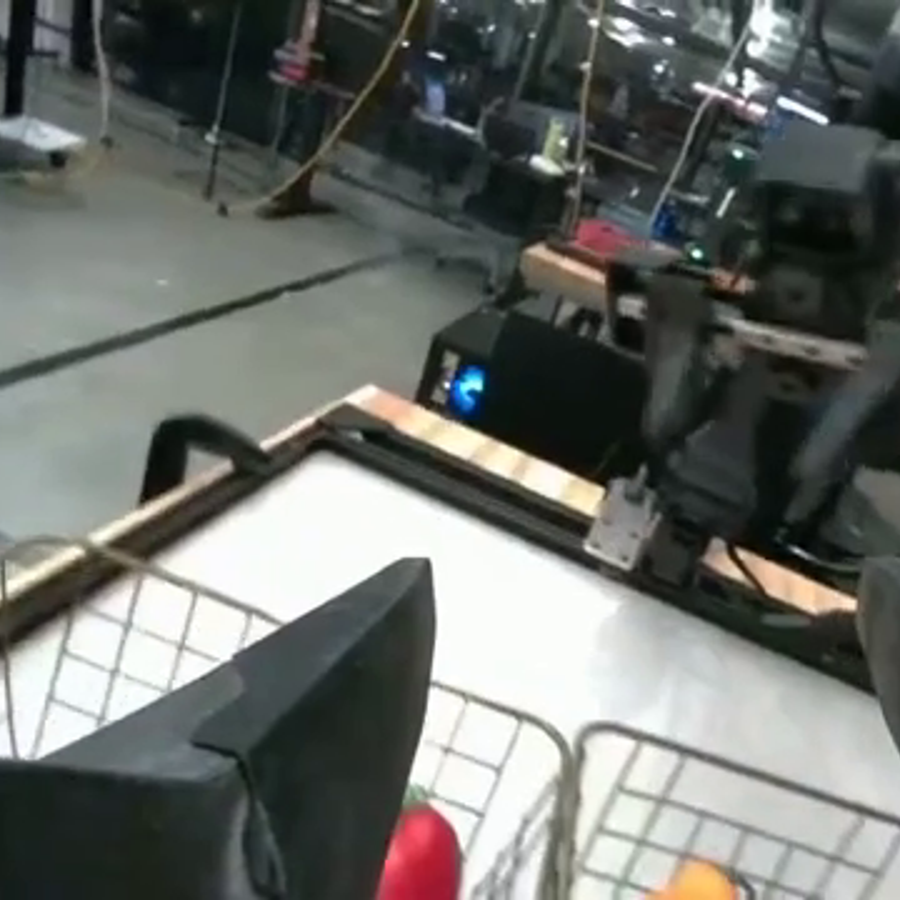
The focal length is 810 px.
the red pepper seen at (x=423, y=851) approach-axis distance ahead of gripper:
18 cm
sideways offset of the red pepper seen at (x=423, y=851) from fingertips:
8 cm to the left
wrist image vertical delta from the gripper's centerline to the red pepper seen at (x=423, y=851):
23 cm down
